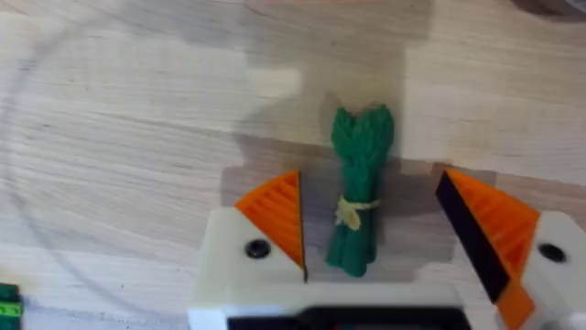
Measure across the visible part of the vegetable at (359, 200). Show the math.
Real size ≈ 9.7 cm
Edge pixels: (356, 277), (363, 110)
Size in the image = √((363 − 356)² + (277 − 110)²) = 167 px
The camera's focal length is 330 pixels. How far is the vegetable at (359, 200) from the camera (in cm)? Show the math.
Depth = focal length × real size ÷ size in the image = 330 × 9.7 ÷ 167 = 19.2 cm
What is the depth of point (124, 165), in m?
0.199
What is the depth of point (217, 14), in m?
0.177
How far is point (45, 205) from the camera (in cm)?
20.4
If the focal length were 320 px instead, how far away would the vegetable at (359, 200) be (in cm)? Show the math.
Depth = focal length × real size ÷ size in the image = 320 × 9.7 ÷ 167 = 18.6 cm
